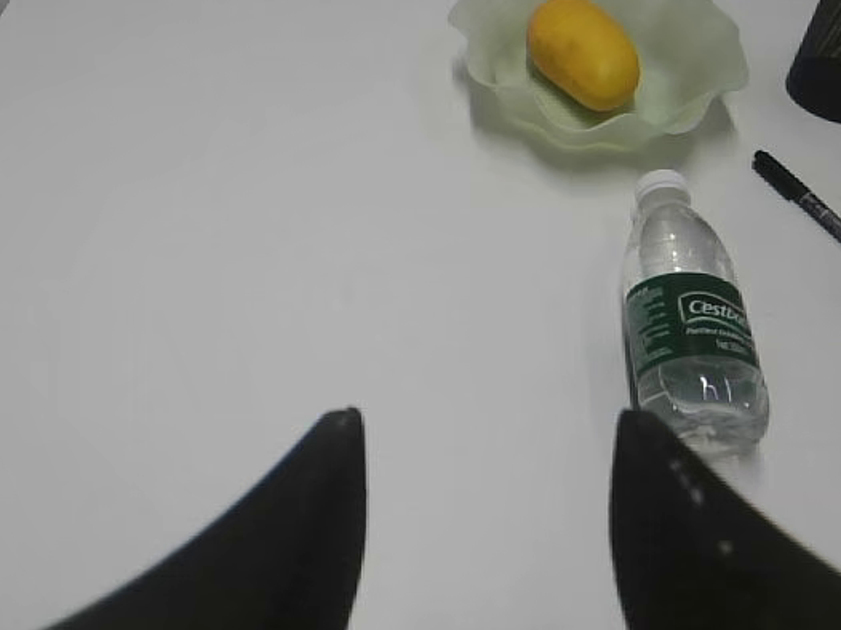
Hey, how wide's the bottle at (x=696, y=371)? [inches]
2.3 inches.

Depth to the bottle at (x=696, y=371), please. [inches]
14.5 inches.

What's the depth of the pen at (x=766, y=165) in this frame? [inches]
21.3 inches.

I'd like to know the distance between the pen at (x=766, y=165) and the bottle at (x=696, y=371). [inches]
9.1 inches.

